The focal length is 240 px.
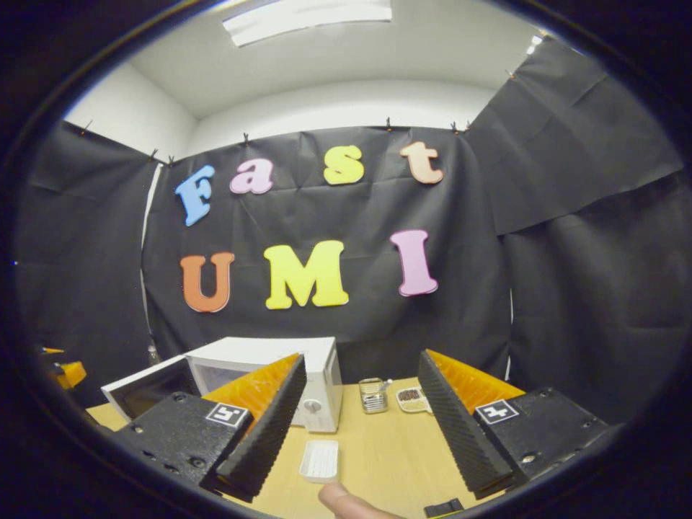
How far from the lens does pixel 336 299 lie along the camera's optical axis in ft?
2.995

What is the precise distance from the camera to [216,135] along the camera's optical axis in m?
1.505

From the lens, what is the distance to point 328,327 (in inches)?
35.26

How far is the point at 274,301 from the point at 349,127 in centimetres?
104.2

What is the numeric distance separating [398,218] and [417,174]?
0.263 m

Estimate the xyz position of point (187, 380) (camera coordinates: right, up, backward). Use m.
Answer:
(-0.466, -0.395, -0.464)

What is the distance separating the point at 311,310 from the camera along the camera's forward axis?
91.3 cm

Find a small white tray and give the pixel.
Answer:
(320, 460)

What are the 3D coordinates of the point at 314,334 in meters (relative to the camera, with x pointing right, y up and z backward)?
(-0.129, -0.345, -0.895)

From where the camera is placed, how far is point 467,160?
969mm

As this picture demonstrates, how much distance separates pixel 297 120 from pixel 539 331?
204.0 cm

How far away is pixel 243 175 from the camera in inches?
39.80

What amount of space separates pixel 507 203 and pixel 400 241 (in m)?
0.528

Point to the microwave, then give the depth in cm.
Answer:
(324, 389), 44.5 cm

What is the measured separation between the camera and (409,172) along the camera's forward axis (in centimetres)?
97.4

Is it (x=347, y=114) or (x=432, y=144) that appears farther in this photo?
(x=347, y=114)

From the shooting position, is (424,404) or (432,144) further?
(432,144)

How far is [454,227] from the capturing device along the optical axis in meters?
0.932

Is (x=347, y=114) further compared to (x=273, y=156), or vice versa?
(x=347, y=114)
